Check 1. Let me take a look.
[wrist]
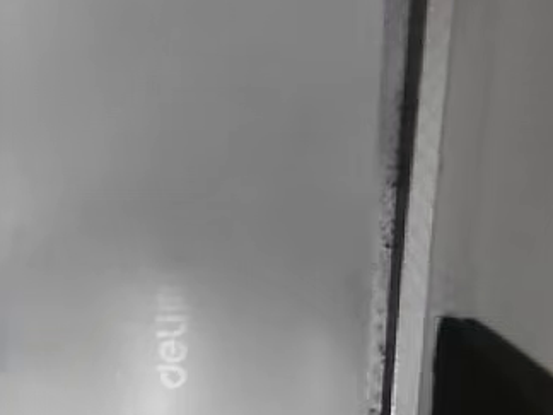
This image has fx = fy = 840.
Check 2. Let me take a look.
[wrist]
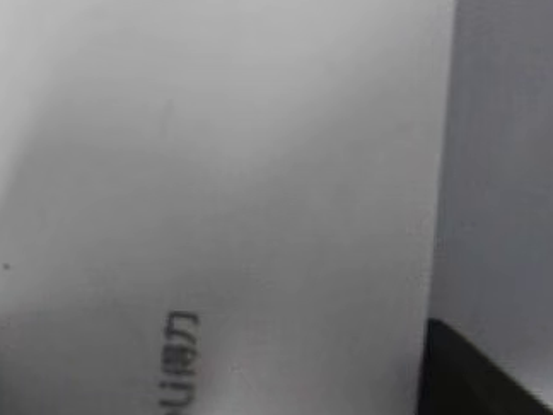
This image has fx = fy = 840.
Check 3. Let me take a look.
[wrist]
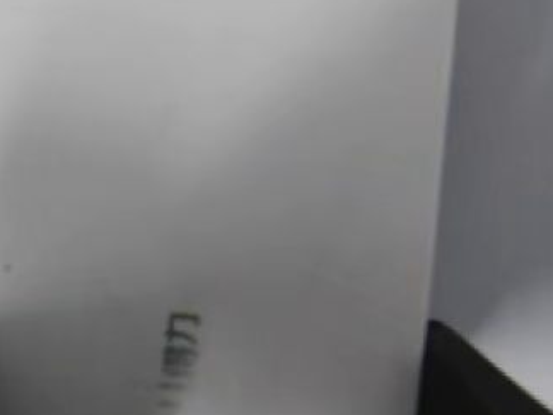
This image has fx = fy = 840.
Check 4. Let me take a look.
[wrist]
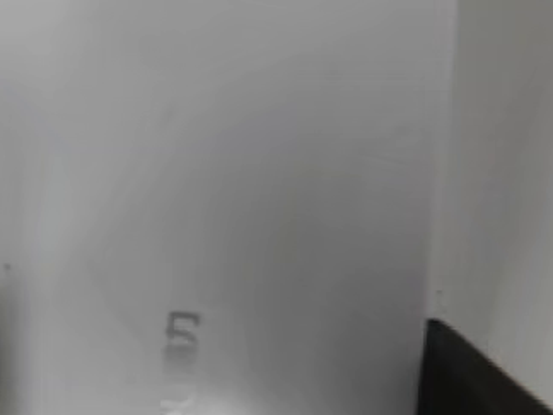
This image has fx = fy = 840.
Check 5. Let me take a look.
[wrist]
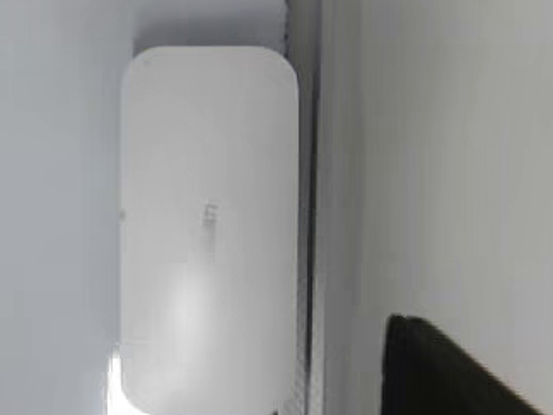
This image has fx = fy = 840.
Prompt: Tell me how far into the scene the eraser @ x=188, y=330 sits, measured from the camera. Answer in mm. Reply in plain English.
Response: The depth is 290 mm.

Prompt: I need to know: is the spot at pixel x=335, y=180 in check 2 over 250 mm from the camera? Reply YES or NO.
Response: NO.

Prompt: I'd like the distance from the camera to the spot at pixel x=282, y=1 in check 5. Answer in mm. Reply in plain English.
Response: It's about 308 mm away.

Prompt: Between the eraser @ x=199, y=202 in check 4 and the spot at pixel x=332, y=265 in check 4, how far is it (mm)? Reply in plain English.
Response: Close to 19 mm.

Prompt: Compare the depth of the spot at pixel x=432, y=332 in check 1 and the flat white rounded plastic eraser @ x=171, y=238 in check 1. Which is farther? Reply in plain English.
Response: I'd go with the spot at pixel x=432, y=332 in check 1.

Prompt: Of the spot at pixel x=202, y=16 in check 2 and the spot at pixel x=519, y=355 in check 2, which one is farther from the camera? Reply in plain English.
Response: The spot at pixel x=519, y=355 in check 2 is further.

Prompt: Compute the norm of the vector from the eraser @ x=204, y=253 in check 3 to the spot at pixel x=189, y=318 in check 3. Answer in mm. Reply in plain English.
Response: ~9 mm

